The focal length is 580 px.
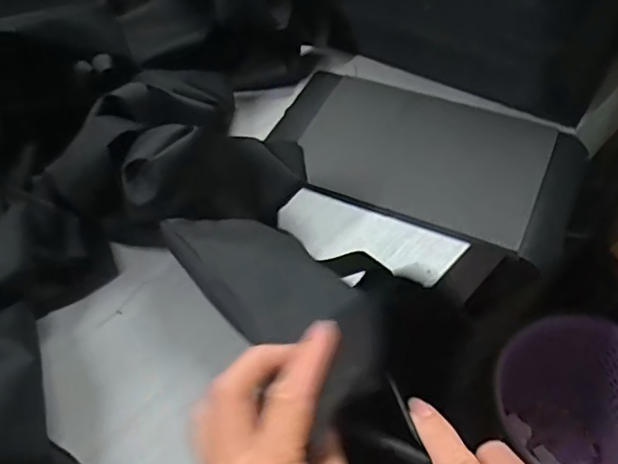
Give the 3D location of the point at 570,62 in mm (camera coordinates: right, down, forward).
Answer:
(230, -149, 514)

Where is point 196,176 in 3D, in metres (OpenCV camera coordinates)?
(-0.076, -0.037, 0.395)

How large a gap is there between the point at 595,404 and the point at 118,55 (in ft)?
3.785

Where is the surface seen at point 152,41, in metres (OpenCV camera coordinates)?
(-0.146, -0.178, 0.546)

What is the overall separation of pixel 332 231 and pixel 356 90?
178 mm

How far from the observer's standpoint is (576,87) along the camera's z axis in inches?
21.02

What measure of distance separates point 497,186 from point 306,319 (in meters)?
0.262

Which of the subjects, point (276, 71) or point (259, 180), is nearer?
point (259, 180)

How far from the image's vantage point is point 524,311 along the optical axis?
97.8 centimetres

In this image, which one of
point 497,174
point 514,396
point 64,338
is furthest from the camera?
point 514,396

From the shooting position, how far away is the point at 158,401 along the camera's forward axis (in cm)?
42.4

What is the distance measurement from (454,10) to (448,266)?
23.7cm

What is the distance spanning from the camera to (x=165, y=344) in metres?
0.453

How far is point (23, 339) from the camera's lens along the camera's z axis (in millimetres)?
396

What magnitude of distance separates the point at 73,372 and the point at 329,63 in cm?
40.6

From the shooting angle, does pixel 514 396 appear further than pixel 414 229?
Yes

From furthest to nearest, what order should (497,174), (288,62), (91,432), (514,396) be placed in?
1. (514,396)
2. (288,62)
3. (497,174)
4. (91,432)

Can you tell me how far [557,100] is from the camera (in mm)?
538

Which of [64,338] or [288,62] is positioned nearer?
[64,338]

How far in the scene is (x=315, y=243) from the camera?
1.608 feet

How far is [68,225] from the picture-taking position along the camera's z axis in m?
0.489

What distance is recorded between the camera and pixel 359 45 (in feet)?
2.051

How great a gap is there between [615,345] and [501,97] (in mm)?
536
